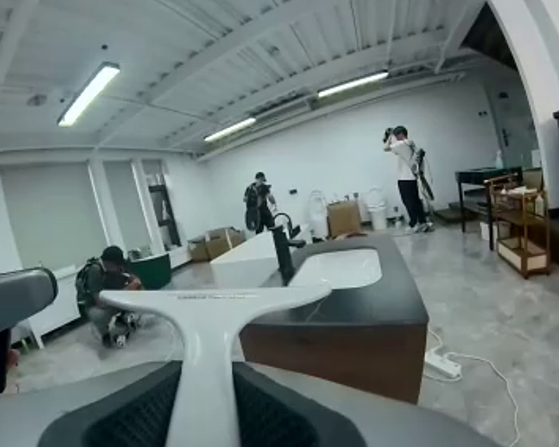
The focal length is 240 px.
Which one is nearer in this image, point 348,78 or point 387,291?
point 387,291

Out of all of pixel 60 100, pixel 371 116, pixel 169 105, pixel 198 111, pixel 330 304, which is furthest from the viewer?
pixel 371 116

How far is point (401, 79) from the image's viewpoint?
4.16m

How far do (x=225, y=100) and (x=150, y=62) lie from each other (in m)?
1.83

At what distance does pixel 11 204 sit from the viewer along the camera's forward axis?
199.6cm

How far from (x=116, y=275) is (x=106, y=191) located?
2500mm

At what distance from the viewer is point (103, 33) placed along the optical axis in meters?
1.48

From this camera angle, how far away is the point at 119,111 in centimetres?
291.9

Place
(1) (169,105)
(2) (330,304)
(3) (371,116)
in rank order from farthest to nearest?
(3) (371,116), (1) (169,105), (2) (330,304)

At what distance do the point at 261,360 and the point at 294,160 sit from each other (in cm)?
510.1

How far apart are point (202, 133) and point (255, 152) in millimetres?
1292

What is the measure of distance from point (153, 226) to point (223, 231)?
1478 mm

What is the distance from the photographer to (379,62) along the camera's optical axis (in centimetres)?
359.5

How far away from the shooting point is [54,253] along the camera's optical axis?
2502 millimetres

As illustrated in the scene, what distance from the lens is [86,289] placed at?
5.866 feet

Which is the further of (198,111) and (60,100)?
(198,111)

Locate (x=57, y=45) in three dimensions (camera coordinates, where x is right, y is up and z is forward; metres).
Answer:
(-1.793, 1.698, 1.274)

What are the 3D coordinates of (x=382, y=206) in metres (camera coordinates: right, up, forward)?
(1.974, 0.341, 4.655)

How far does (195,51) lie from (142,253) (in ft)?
11.59

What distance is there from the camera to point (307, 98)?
452.6cm

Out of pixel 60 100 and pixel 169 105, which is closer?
pixel 60 100

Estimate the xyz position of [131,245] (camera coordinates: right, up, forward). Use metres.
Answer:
(-2.767, -0.389, 3.925)

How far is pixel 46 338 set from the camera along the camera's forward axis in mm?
1891
